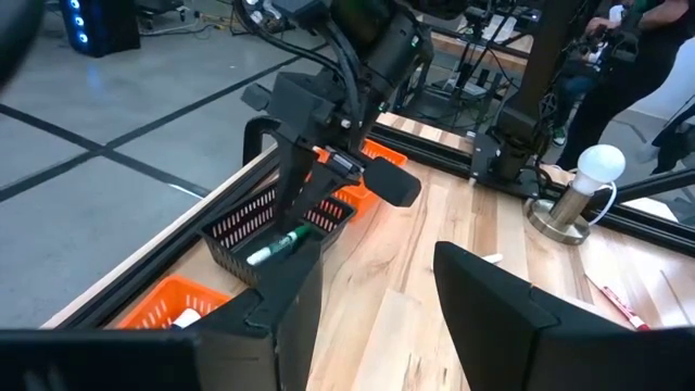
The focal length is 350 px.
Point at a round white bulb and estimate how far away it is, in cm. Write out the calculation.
Position in the image: (602, 159)
Opposite edges: (585, 150), (605, 183)
Size in the image = √((605 − 585)² + (183 − 150)²) = 39 px
Physical size ≈ 5.6 cm
Distance = focal length × physical size / size in the image = 350 × 5.6 / 39 = 50.3 cm
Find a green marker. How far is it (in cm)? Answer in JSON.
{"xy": [272, 249], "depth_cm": 42.3}
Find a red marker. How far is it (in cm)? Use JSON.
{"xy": [635, 320], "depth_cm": 44.5}
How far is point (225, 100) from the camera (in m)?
2.66
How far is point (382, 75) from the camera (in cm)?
28.8
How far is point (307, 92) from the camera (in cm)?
26.6
